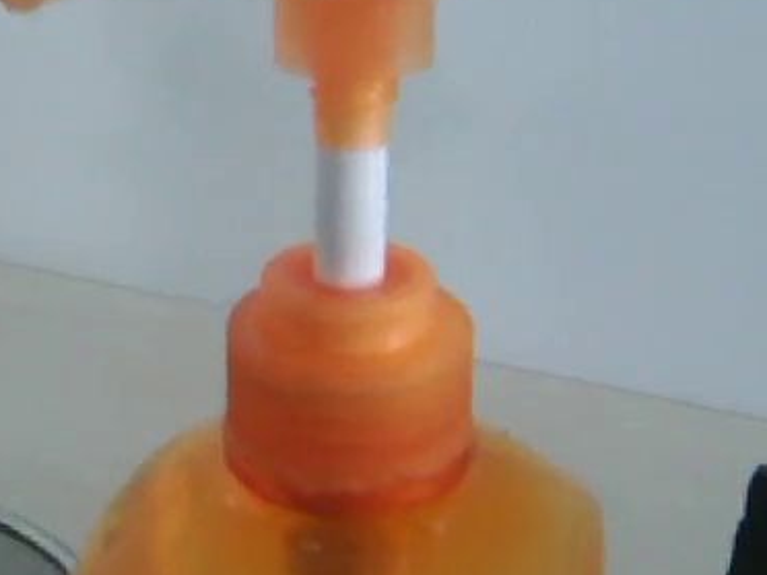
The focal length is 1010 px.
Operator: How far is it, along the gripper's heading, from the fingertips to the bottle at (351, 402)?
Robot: approximately 14 mm
